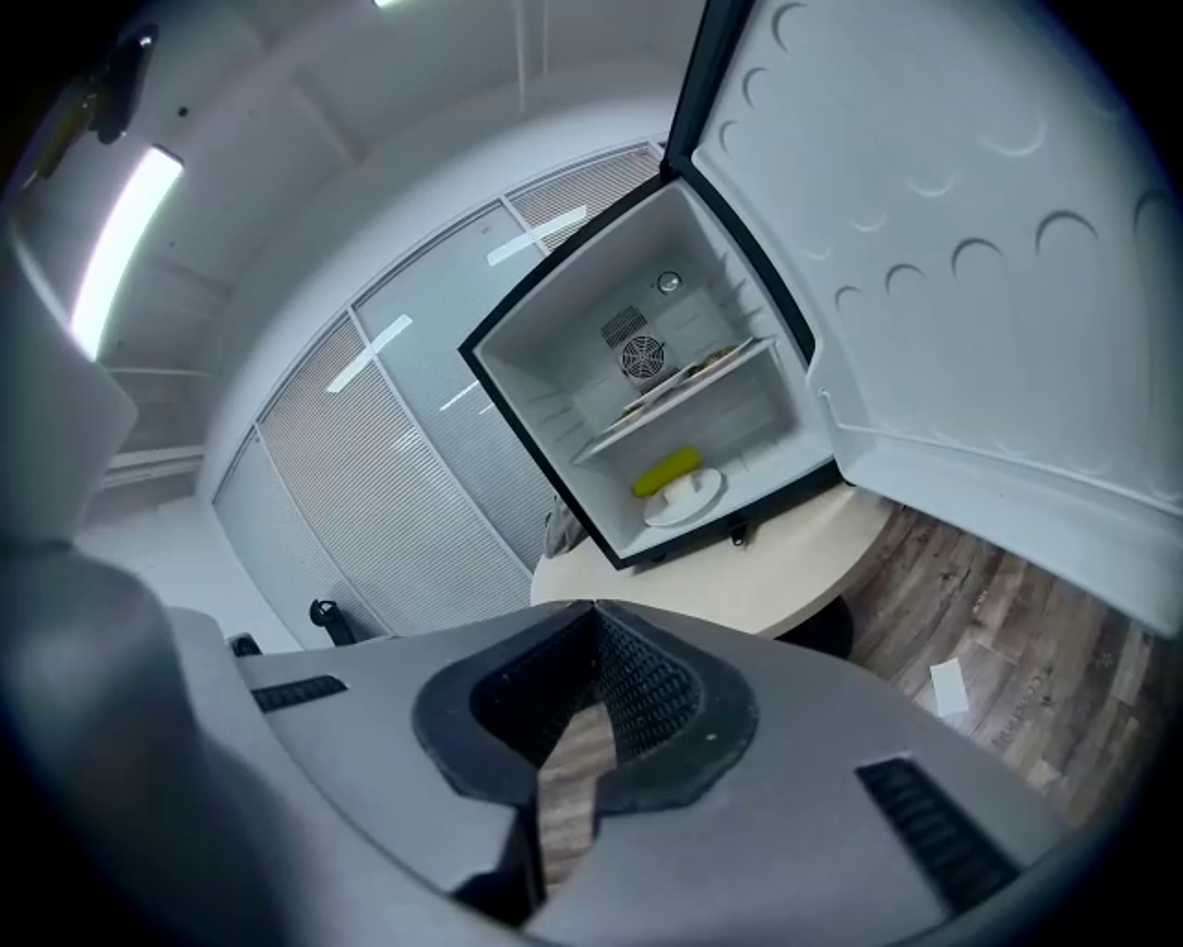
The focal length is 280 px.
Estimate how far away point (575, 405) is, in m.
0.584
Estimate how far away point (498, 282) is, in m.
1.325
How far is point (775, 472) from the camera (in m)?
0.374
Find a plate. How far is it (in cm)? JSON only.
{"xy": [688, 494], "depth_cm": 46.7}
